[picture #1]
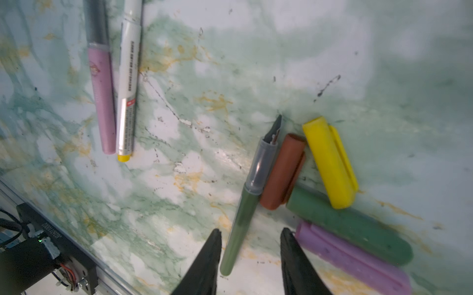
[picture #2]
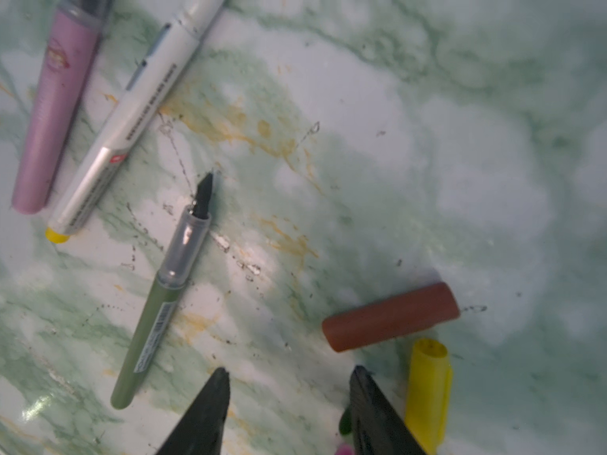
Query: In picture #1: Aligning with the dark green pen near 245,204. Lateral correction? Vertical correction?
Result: 1 millimetre left, then 11 millimetres up.
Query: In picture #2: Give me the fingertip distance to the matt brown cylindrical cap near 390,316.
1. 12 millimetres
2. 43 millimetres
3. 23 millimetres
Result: 2.
